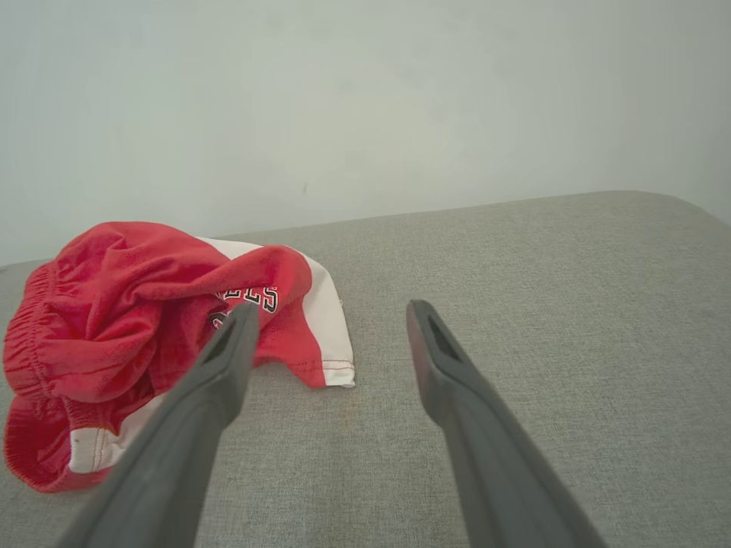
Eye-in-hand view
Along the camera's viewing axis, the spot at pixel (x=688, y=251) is 13.1in out.
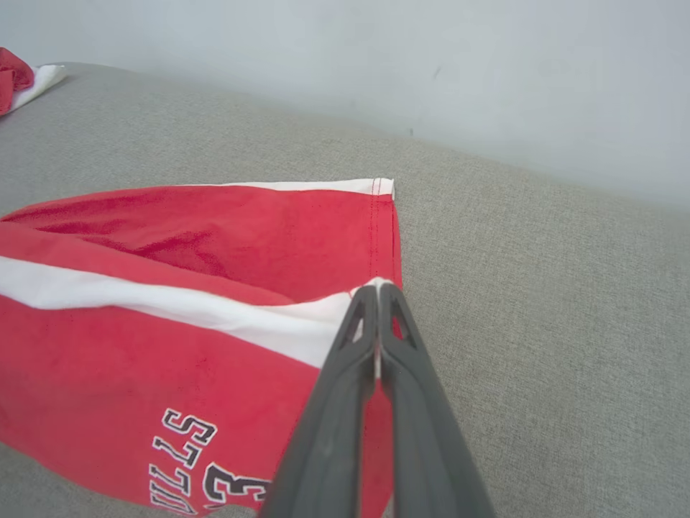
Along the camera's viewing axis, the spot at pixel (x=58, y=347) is 6.7in out.
